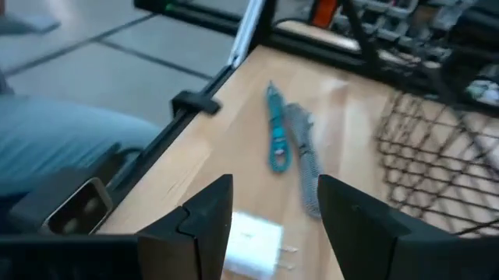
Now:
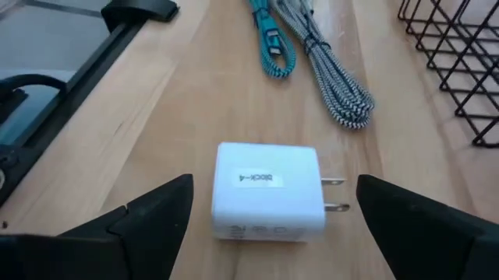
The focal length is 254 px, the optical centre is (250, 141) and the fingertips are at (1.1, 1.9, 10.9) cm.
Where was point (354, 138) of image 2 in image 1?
[316, 223]
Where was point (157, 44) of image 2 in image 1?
[203, 132]
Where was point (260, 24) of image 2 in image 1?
[272, 131]
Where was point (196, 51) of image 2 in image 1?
[227, 142]
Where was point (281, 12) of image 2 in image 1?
[290, 124]
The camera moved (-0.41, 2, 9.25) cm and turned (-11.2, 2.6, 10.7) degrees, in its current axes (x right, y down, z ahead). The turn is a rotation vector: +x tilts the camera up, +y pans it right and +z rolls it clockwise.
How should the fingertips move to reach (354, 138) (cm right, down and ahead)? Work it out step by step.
Same point in image 1: (316, 223)
Lens distortion: small
Without the rotation = (316, 223) rotated by (11.2, -2.6, -10.7) degrees = (310, 159)
Parallax in x = 310 - 354 = -44 px
Pixels from centre = 310 - 250 = 60 px
Depth = (focal length * move right - pixels from centre * move ahead) / parallax = (254 * (-0.41) - 60 * 9.25) / (-44) = (-104.14 - 555) / (-44) = -659.14 / (-44) = 15.0 cm
Right of the camera = (x - centre x) * depth / focal length = (354 - 250) * 15.0 / 254 = 6.1 cm
Down from the camera = (y - centre y) * depth / focal length = (138 - 141) * 15.0 / 254 = -0.2 cm
From the fingertips = (right, down, depth) - fingertips = (6.1, -0.2, 15.0) - (1.1, 1.9, 10.9) = (5.0, -2.1, 4.1) cm
If I closed now, would that point be between the fingertips? no
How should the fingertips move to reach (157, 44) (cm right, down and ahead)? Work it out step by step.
Same point in image 1: (203, 132)
Lens distortion: small
Without the rotation = (203, 132) rotated by (11.2, -2.6, -10.7) degrees = (184, 92)
Parallax in y = 92 - 44 = 48 px
Pixels from centre = 92 - 141 = -49 px
Depth = (focal length * move down - pixels from centre * move ahead) / parallax = (254 * 2 - (-49) * 9.25) / 48 = (508 - (-453.25)) / 48 = 961.25 / 48 = 20.0 cm
Right of the camera = (x - centre x) * depth / focal length = (157 - 250) * 20.0 / 254 = -7.3 cm
Down from the camera = (y - centre y) * depth / focal length = (44 - 141) * 20.0 / 254 = -7.6 cm
From the fingertips = (right, down, depth) - fingertips = (-7.3, -7.6, 20.0) - (1.1, 1.9, 10.9) = (-8.4, -9.5, 9.1) cm
If I closed now, would that point be between the fingertips? no
